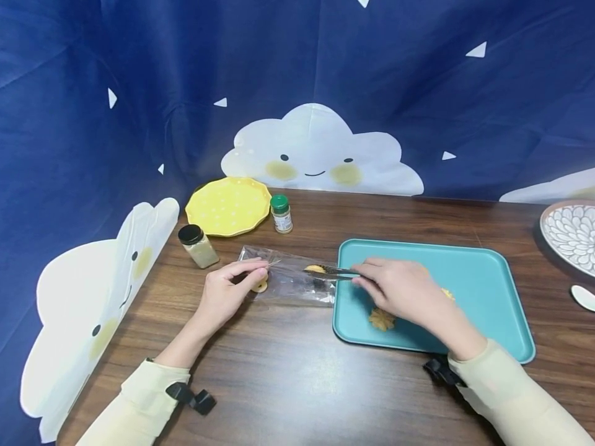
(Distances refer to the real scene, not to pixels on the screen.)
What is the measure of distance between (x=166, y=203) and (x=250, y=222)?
0.18 m

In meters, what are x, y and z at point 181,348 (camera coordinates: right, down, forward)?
(-0.174, 0.210, 0.446)

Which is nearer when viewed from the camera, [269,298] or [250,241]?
[269,298]

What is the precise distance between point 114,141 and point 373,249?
0.48 m

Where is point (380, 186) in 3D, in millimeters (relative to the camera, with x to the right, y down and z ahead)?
(187, -90, 663)

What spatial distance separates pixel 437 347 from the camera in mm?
457

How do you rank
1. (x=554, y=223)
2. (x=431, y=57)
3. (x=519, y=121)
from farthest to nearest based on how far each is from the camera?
(x=554, y=223)
(x=519, y=121)
(x=431, y=57)

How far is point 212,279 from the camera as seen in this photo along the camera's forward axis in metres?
0.49

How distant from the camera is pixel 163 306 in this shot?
56.3cm

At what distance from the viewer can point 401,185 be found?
0.65 meters

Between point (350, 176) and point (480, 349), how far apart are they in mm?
426

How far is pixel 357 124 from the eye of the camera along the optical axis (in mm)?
534

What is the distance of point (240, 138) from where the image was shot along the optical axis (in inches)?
24.97

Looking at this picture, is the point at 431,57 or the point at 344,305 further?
the point at 344,305

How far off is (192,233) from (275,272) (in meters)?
0.18

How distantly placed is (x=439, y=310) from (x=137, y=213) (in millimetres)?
482

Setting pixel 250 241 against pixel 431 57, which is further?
pixel 250 241

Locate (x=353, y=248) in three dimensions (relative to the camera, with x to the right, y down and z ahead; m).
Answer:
(0.113, 0.057, 0.595)

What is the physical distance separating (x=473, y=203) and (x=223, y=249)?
0.57m

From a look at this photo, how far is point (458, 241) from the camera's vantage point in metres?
0.60

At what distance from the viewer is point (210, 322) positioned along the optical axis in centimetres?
46.5

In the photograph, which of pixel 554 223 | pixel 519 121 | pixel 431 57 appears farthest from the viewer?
pixel 554 223

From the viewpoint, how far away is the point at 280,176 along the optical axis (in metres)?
0.70
